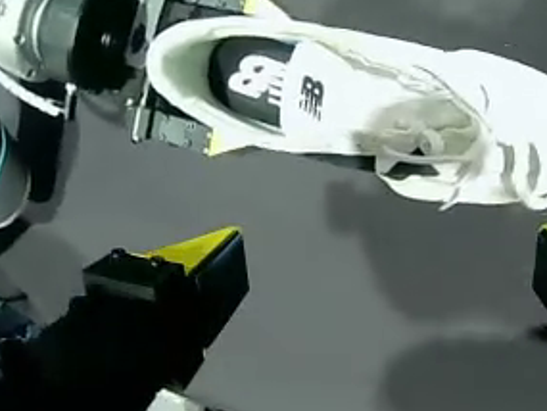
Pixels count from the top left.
Along the optical axis, the spot at x=392, y=33 is offset behind the spot at x=300, y=100 by 6 centimeters.
The segment joining the shoe at x=382, y=110 and the spot at x=486, y=219 has a length of 15 centimeters.
In camera coordinates, the shoe at x=382, y=110 has a depth of 20 centimeters.
The distance between the lens and the spot at x=156, y=202 is 37 centimeters.
Of the spot at x=217, y=375 and the spot at x=413, y=235, the more remote from the camera is the spot at x=217, y=375.
The distance from the camera to the spot at x=486, y=219 exceeds that to the spot at x=379, y=131 by 7 centimeters.
The segment joining the spot at x=217, y=375 and the spot at x=379, y=131 has a length of 32 centimeters.
